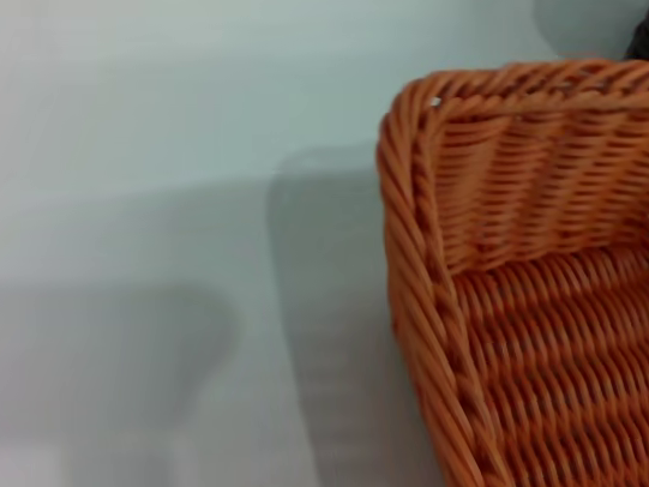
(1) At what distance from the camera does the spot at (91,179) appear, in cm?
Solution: 29.5 centimetres.
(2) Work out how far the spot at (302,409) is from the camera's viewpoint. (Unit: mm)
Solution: 277 millimetres.
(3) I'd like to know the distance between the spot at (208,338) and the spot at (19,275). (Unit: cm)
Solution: 7.4 centimetres.
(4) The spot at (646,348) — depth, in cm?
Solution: 30.4 centimetres.
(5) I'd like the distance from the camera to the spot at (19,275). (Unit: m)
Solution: 0.276 metres.
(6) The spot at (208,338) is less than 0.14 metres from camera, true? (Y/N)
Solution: N.
